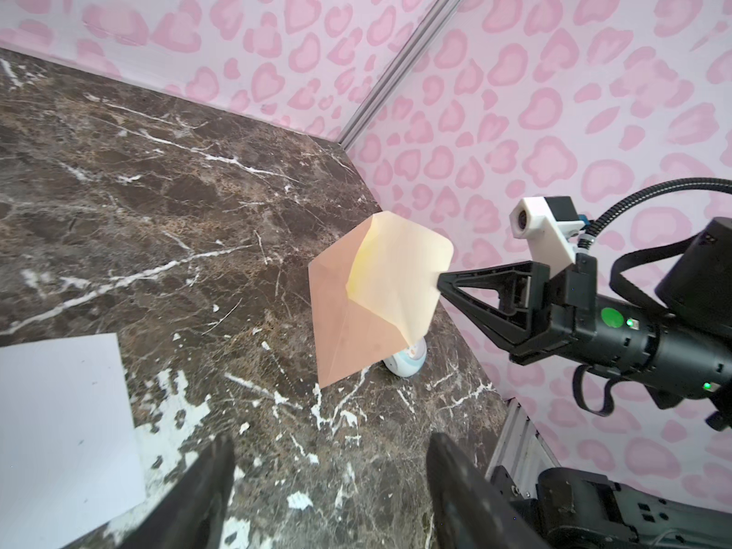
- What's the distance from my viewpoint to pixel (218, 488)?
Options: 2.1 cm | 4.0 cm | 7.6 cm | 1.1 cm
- 7.6 cm
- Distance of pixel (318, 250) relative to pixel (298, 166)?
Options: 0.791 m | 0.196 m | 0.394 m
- 0.196 m
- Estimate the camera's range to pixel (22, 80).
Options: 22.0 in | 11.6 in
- 11.6 in
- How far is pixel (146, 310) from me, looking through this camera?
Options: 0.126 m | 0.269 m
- 0.269 m
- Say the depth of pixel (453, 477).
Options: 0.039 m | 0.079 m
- 0.079 m
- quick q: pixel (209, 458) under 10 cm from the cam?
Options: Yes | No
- Yes
